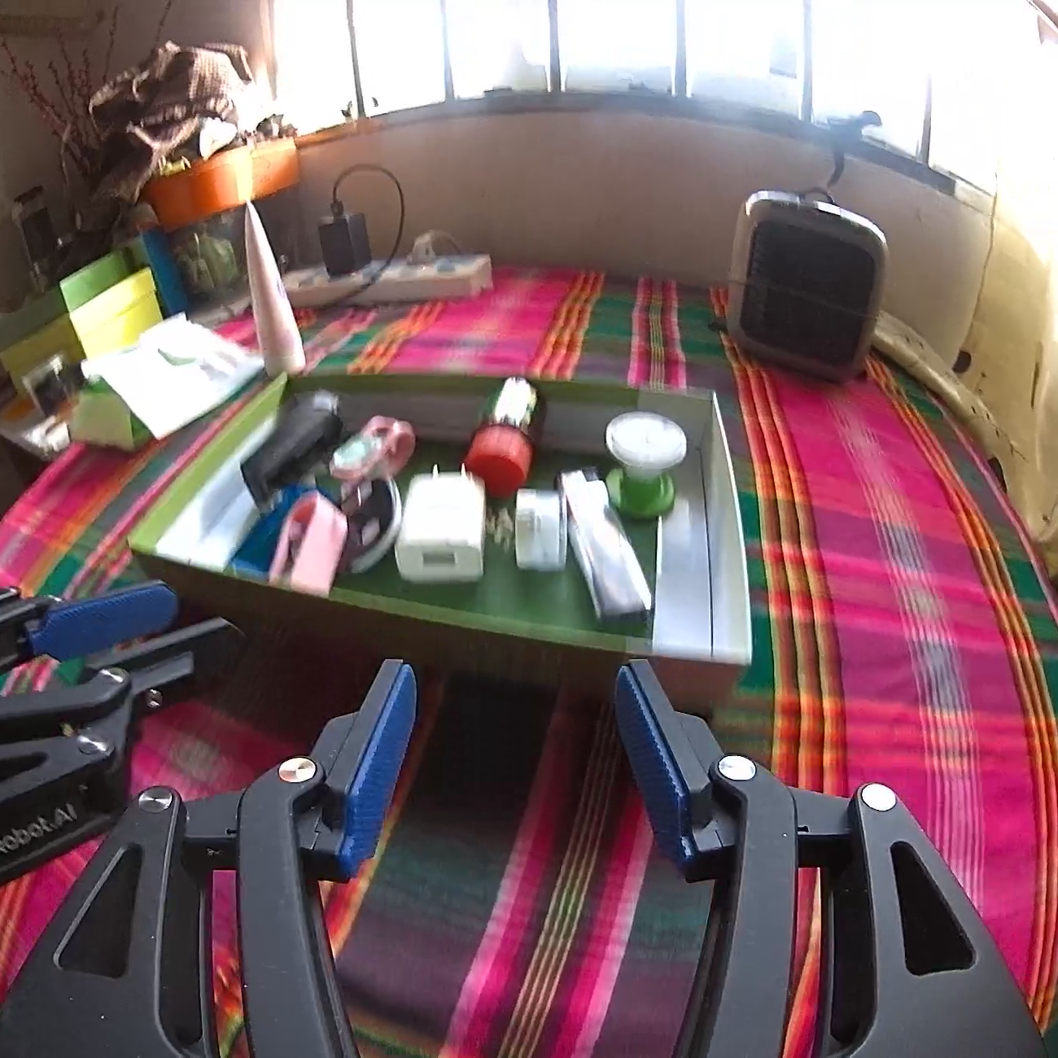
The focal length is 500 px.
(1) What's the red cap seen at (498, 456)'s width?
Solution: 3.0 centimeters.
(2) Work out whether the white power strip seen at (462, 273) or the shallow green-rimmed box tray seen at (706, 608) is the more distant one.
(A) the white power strip (B) the shallow green-rimmed box tray
Solution: A
